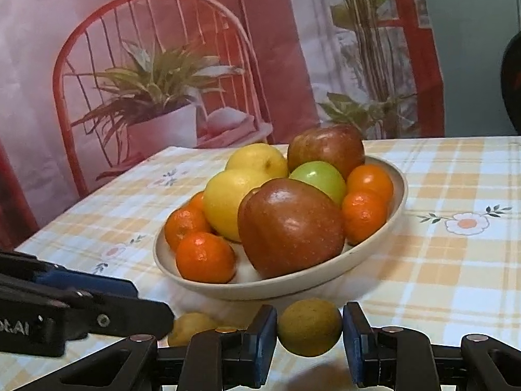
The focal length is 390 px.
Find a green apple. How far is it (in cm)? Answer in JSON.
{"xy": [328, 178], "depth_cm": 27.2}
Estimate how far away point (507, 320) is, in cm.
17.4
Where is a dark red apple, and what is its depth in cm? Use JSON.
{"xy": [291, 230], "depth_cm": 20.7}
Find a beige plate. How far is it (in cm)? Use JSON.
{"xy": [248, 286], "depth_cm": 20.8}
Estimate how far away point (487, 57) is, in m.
1.32
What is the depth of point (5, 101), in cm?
53.3
